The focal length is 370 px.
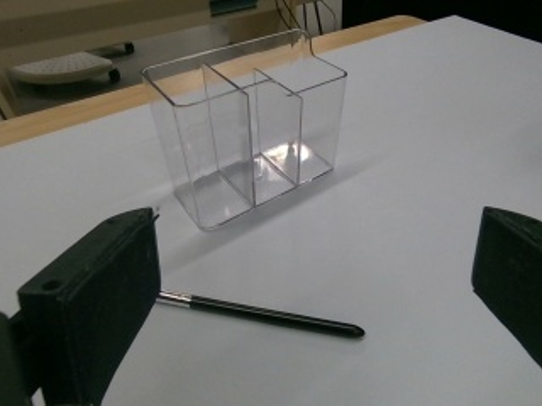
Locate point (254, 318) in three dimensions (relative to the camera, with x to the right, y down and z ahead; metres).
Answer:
(-0.009, 0.068, 0.215)

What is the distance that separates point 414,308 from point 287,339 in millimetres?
79

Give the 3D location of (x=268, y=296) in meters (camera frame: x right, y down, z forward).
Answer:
(-0.001, 0.058, 0.226)

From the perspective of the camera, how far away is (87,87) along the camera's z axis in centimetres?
174.9

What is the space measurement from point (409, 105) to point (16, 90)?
1945 mm

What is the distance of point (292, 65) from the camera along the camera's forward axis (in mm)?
288

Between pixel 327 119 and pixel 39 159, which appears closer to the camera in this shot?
pixel 327 119

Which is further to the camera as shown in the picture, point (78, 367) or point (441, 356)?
point (441, 356)

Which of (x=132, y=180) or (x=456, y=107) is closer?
(x=132, y=180)

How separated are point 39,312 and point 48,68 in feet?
6.36

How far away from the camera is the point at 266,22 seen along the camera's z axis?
1744 mm

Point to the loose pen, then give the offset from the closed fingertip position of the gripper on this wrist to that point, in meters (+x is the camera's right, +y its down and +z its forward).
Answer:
[258, 312], offset (-0.019, 0.056, 0.102)

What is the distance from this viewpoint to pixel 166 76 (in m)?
0.24

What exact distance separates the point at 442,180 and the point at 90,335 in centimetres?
29.8

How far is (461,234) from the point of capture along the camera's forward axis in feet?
0.85

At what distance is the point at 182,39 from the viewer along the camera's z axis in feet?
7.17

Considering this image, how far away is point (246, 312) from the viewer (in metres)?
0.22

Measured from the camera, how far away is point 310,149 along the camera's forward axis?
0.914 feet
